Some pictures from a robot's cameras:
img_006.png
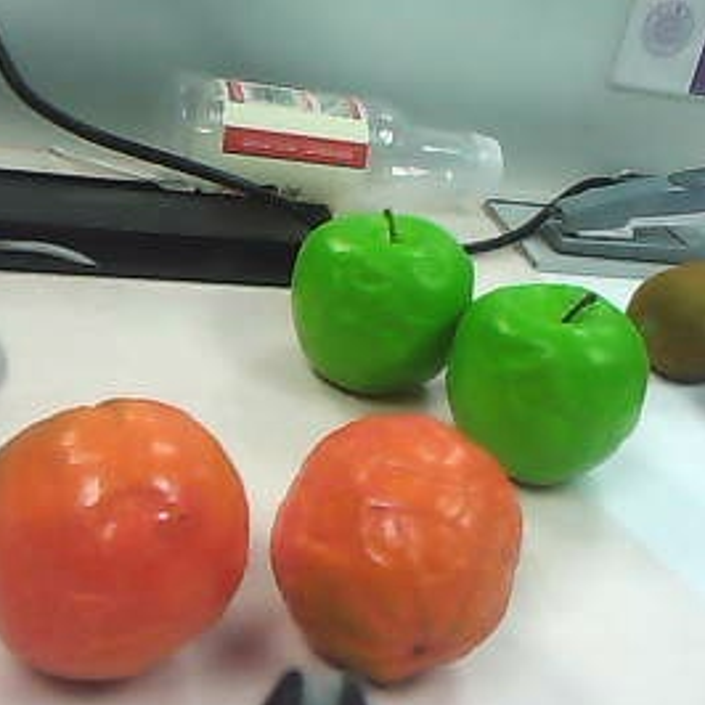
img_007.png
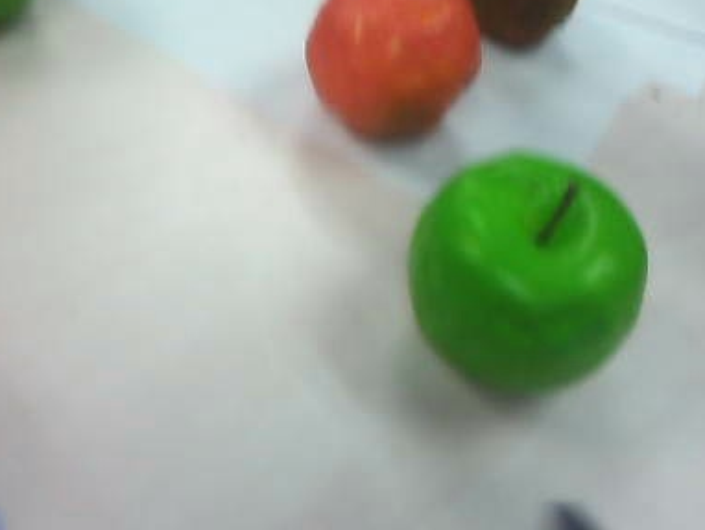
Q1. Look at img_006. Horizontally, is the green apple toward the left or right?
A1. Right

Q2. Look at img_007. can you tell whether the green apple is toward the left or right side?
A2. Right

